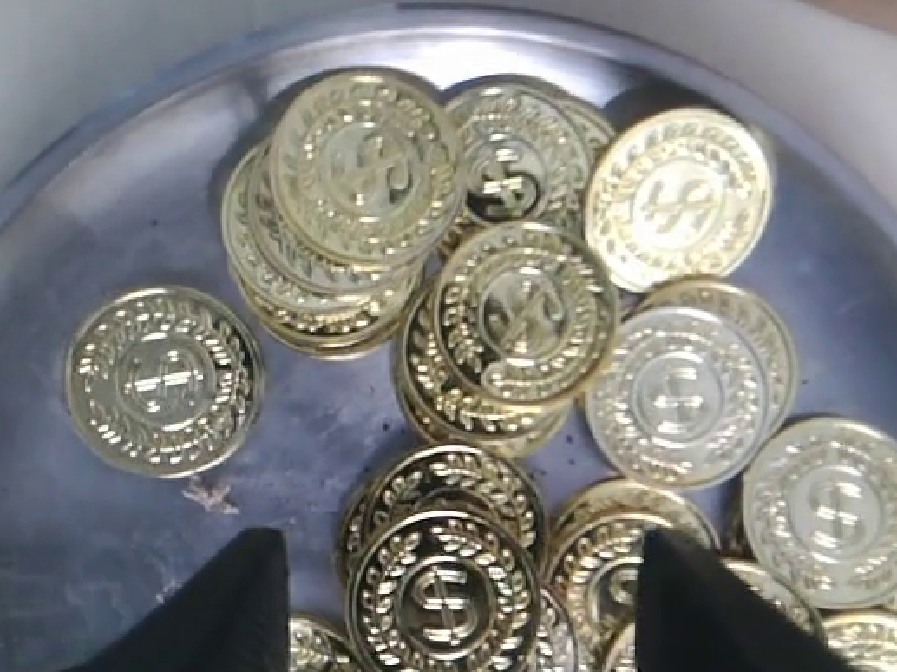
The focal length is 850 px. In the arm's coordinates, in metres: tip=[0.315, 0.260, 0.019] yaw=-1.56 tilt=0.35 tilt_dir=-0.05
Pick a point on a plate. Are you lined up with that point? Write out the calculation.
Plate: pixel (28, 492)
Where the gripper would land: (460, 539)
Error right in the image ≈ -0.076 m
Error up in the image ≈ 0.008 m
Image right, in the arm's axes = (cos(yaw), sin(yaw)) = (cos(-1.56), sin(-1.56)) = (0.011, -1.000)
Image up, in the arm's axes = (-sin(yaw), cos(yaw)) = (1.000, 0.011)
Move = error right × image right + error up × image up = -0.076 × (0.011, -1.000) + 0.008 × (1.000, 0.011) = (0.007, 0.076) m
Target = tip + move = (0.315, 0.260) + (0.007, 0.076) = (0.322, 0.336) m
Length of the move = √(0.007² + 0.076²) = 0.076 m
Lined up (within 0.02 m)? 0.076 ≥ 0.02, so no
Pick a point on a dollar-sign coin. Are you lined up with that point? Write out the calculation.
Dollar-sign coin: pixel (446, 606)
Where the gripper would land: (460, 539)
Error right in the image ≈ -0.002 m
Error up in the image ≈ -0.012 m
Image right, in the arm's axes = (cos(yaw), sin(yaw)) = (cos(-1.56), sin(-1.56)) = (0.011, -1.000)
Image up, in the arm's axes = (-sin(yaw), cos(yaw)) = (1.000, 0.011)
Move = error right × image right + error up × image up = -0.002 × (0.011, -1.000) + (-0.012) × (1.000, 0.011) = (-0.012, 0.002) m
Target = tip + move = (0.315, 0.260) + (-0.012, 0.002) = (0.303, 0.262) m
Length of the move = √((-0.012)² + 0.002²) = 0.012 m
Lined up (within 0.02 m)? 0.012 < 0.02, so yes
